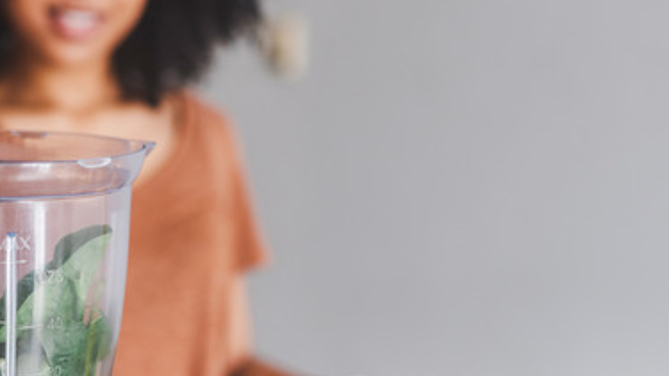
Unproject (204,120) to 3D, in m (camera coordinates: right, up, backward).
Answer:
(-0.19, 0.10, -1.52)

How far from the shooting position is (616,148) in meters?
2.35

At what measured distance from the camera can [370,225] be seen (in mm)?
2900

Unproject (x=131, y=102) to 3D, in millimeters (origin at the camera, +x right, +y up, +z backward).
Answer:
(-285, 120, -1415)

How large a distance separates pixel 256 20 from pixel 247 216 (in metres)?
0.31

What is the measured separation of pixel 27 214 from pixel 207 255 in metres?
0.98

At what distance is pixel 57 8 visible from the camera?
110 centimetres

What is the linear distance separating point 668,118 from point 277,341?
1.45 metres

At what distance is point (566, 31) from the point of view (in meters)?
2.41

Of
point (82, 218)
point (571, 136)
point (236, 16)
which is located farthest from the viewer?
point (571, 136)

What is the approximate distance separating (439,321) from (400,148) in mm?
476

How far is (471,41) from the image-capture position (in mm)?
2602

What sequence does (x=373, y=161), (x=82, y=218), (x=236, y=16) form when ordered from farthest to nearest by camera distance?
(x=373, y=161) > (x=236, y=16) > (x=82, y=218)

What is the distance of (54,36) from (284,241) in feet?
6.69

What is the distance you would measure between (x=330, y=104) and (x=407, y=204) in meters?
0.38

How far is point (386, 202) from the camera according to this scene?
2848mm

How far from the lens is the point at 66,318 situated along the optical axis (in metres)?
0.47

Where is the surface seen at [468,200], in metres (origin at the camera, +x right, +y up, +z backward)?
(0.34, -0.03, -2.66)

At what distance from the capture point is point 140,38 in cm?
137

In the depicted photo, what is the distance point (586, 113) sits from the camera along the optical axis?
239 centimetres

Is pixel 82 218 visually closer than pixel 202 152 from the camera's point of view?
Yes

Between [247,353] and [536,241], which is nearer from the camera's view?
[247,353]
